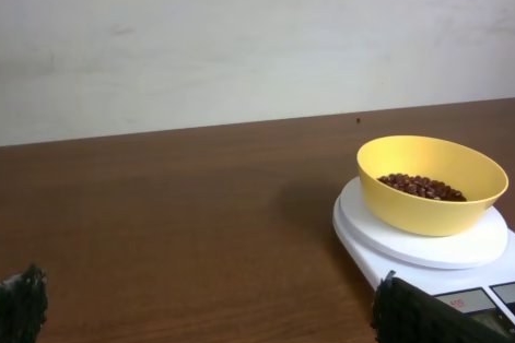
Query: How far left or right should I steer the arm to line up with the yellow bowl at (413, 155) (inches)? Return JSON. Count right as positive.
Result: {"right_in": 8.2}
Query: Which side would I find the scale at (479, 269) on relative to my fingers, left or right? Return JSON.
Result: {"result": "right"}
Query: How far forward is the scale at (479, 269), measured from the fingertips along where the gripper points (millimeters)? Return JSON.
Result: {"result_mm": 152}
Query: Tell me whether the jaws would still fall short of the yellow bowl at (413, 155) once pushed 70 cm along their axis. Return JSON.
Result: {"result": false}
